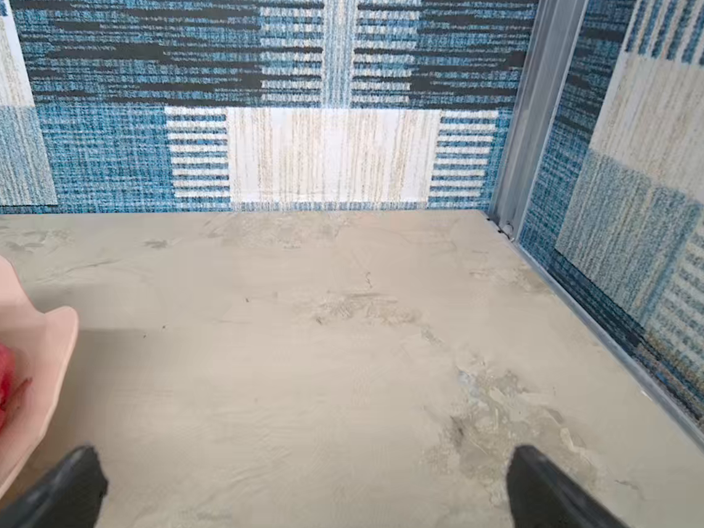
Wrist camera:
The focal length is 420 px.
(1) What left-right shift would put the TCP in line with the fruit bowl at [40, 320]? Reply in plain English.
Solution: Probably 16.1 centimetres left.
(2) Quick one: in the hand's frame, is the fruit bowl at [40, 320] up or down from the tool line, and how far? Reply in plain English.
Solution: Move the gripper 6.4 centimetres down.
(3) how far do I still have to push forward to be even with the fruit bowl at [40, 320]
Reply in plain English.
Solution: About 13.9 centimetres along the axis.
